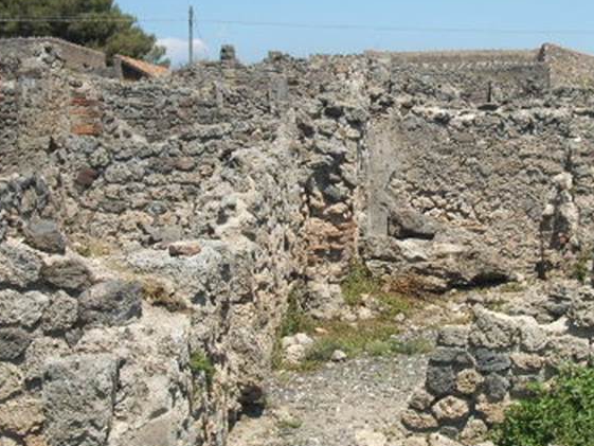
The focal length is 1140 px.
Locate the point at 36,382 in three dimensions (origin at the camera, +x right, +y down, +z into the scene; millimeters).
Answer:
(-1325, 818, 5910)

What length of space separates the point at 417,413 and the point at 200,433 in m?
1.70

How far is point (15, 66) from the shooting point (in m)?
14.5

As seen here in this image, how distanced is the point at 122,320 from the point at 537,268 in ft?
26.6

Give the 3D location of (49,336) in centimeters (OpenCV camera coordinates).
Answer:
(-126, 58, 594)

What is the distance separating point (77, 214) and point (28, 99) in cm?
311

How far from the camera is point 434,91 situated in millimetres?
15074

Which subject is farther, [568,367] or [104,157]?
[104,157]

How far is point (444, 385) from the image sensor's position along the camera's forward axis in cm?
734

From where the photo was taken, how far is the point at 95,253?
8160mm

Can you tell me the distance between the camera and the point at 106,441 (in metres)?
5.49

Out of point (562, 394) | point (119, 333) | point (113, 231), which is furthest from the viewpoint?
point (113, 231)

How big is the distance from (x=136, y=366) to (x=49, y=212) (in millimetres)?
1980

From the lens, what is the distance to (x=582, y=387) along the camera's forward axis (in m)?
6.97

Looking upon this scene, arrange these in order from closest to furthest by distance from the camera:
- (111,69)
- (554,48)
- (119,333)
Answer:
(119,333) → (111,69) → (554,48)

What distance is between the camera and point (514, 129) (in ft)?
43.7

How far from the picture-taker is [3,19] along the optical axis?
4592 centimetres

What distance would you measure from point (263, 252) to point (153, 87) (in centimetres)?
477

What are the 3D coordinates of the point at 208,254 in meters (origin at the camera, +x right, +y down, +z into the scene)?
(-0.56, 0.20, 7.26)

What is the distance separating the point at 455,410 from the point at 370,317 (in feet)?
14.3

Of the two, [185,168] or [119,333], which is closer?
[119,333]

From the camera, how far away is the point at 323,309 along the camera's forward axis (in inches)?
454

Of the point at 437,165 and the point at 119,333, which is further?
the point at 437,165
